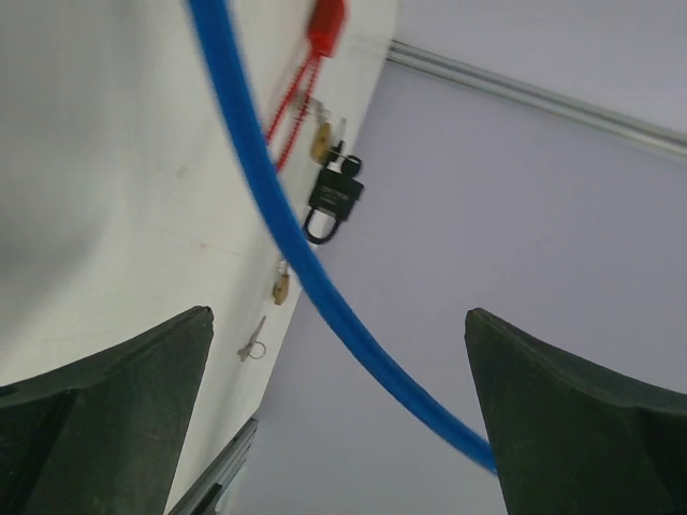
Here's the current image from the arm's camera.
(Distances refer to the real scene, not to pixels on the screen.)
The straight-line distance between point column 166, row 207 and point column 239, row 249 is 12.5cm.
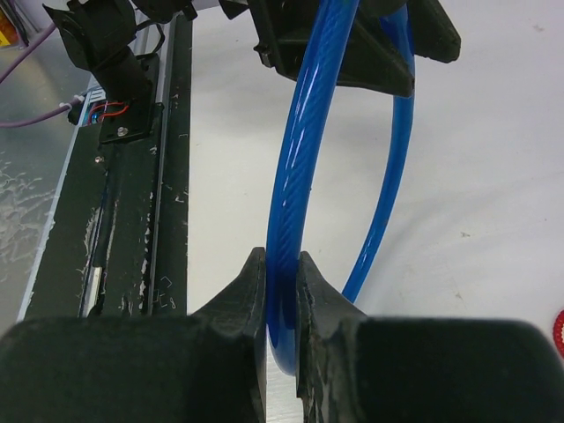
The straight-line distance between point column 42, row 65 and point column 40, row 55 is 4.0cm.
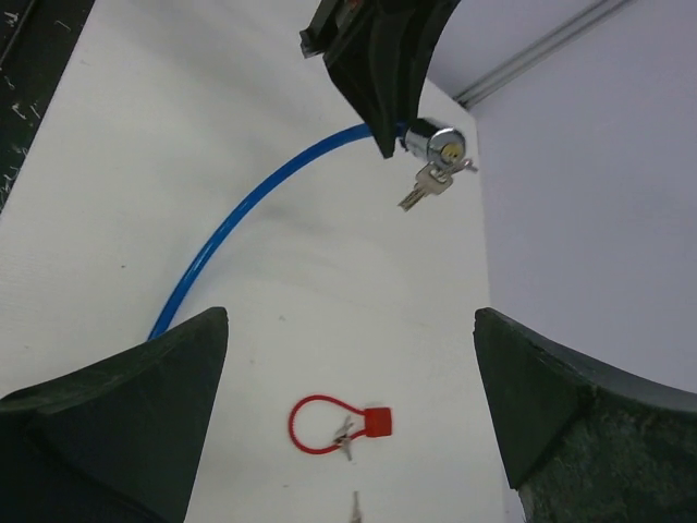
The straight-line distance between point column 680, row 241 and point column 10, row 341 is 75.3cm.
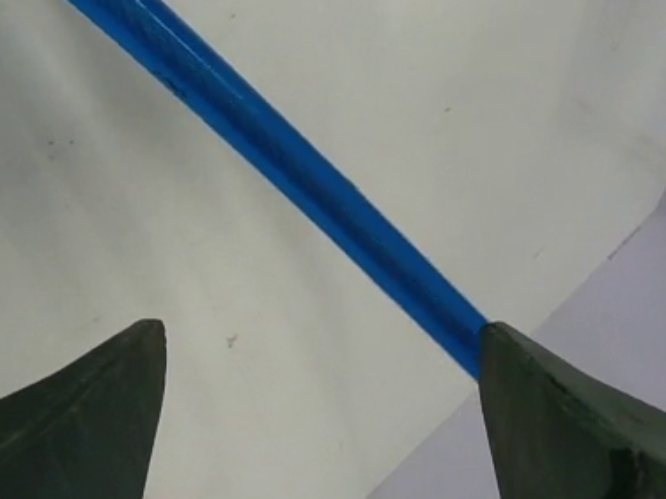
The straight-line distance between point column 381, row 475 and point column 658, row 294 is 38.4cm.
